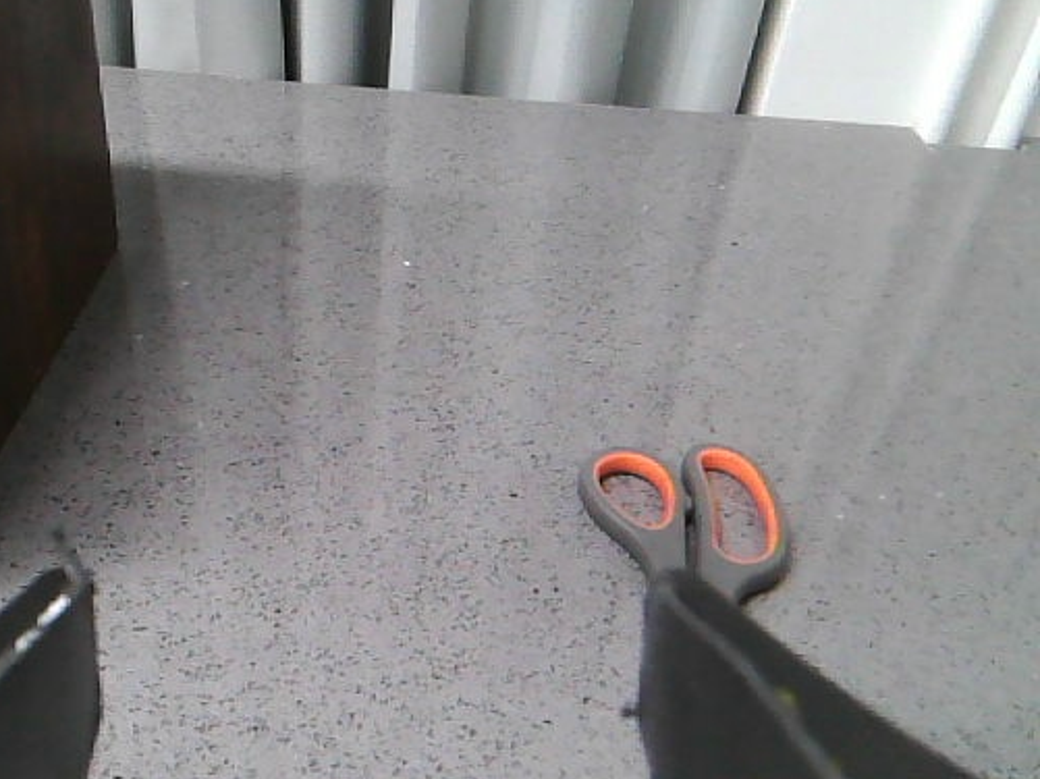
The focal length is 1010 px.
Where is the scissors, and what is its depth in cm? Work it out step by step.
Location: (681, 539)
Endpoints: (602, 529), (782, 521)
Span in the image = sqrt((782 - 602)^2 + (529 - 521)^2) = 180 px
Actual span ≈ 6.8 cm
Distance = focal length * actual span / span in the image = 1010 * 6.8 / 180 = 38.2 cm
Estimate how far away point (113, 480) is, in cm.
40.4
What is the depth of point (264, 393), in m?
0.453
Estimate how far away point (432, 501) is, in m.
0.403
